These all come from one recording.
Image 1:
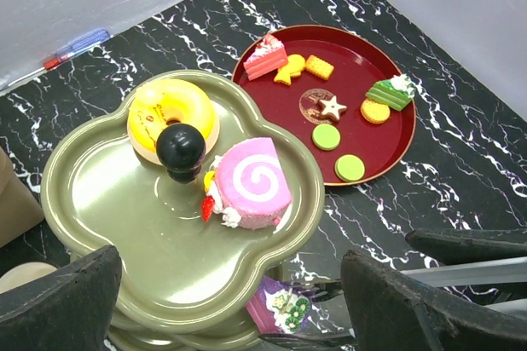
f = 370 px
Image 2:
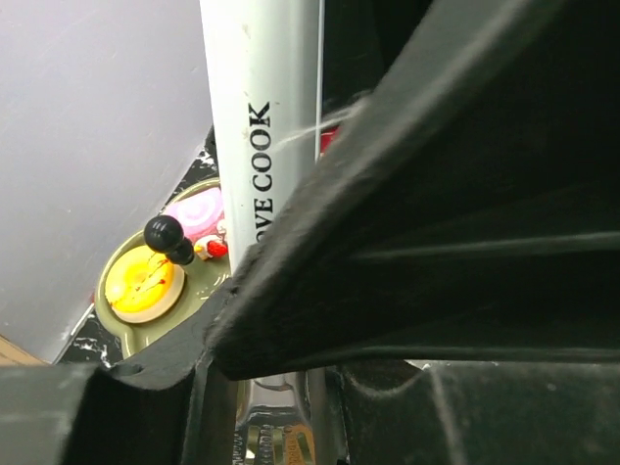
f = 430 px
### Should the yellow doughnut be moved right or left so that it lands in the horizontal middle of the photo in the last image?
Right

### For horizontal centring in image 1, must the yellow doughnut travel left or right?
Right

